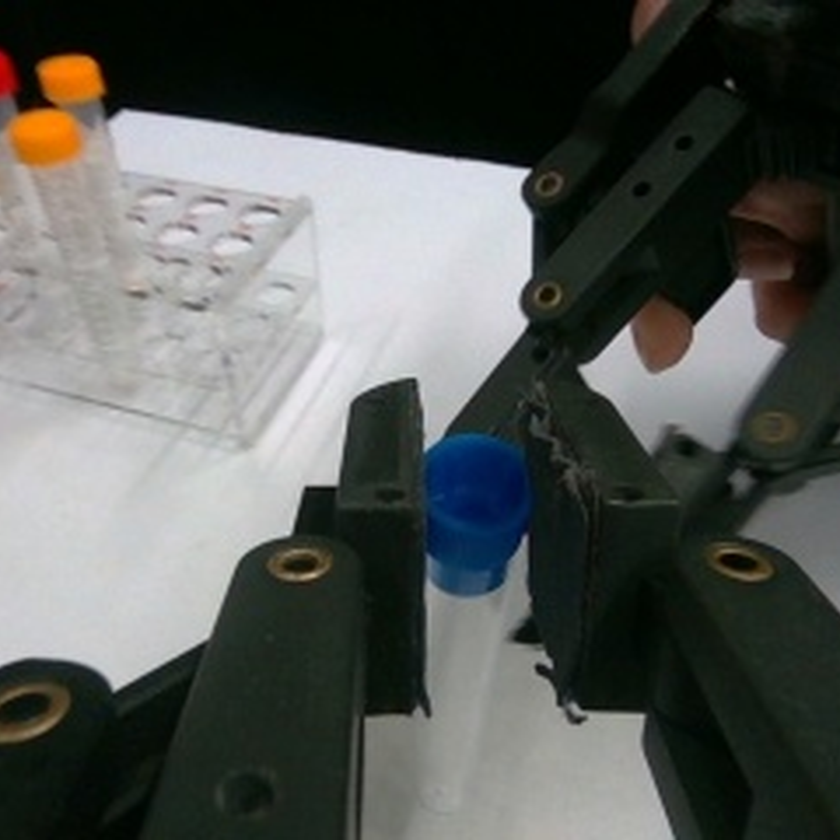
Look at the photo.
Query: Which is nearest the camera out of the blue cap @ (x=477, y=481) and the orange cap @ (x=43, y=131)?
Result: The blue cap.
Query: How wide does the orange cap @ (x=43, y=131) measure? No need to be exact. Write numbers in words.
Result: Twenty millimetres.
Query: How far is the blue cap @ (x=477, y=481) from the orange cap @ (x=43, y=131)? No need to be exact. Write numbers in words.
Result: Two hundred twenty-four millimetres.
